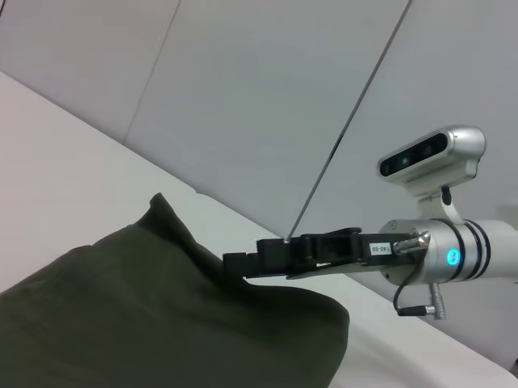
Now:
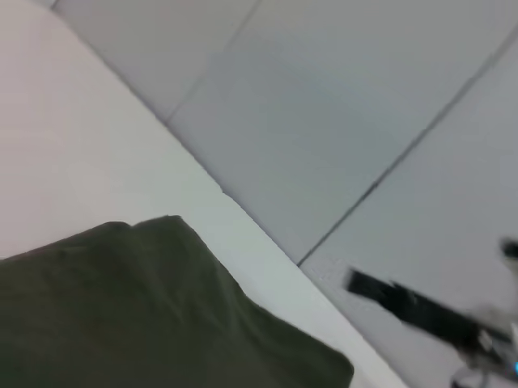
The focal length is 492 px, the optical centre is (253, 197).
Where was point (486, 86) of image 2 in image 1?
[417, 15]
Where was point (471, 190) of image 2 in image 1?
[431, 120]
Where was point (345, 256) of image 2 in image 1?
[330, 219]
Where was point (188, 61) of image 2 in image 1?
[127, 75]
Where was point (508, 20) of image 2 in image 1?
out of view
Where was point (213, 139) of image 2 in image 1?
[173, 143]
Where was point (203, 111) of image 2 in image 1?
[156, 119]
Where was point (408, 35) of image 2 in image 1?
out of view
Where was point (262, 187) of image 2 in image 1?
[233, 176]
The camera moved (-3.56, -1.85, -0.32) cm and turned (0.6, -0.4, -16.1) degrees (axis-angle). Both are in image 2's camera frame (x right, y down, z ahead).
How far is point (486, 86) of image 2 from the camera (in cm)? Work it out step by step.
Match in image 1: (417, 15)
Lens distortion: small
With the camera's turn undone = (417, 15) rotated by (-0.6, 0.4, 16.1) degrees = (464, 73)
Disparity in x = 464 - 486 = -22 px
Pixels from centre = 464 - 253 = 211 px
Depth = (focal length × move right - pixels from centre × move ahead) / disparity = (492 × (-3.56) - 211 × (-0.32)) / (-22) = (-1751.52 - (-67.52)) / (-22) = -1684 / (-22) = 76.5 cm
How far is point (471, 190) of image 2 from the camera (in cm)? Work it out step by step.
Match in image 1: (431, 120)
Lens distortion: small
With the camera's turn undone = (431, 120) rotated by (-0.6, 0.4, 16.1) degrees = (448, 178)
Disparity in x = 448 - 471 = -23 px
Pixels from centre = 448 - 253 = 195 px
Depth = (focal length × move right - pixels from centre × move ahead) / disparity = (492 × (-3.56) - 195 × (-0.32)) / (-23) = (-1751.52 - (-62.4)) / (-23) = -1689.12 / (-23) = 73.4 cm
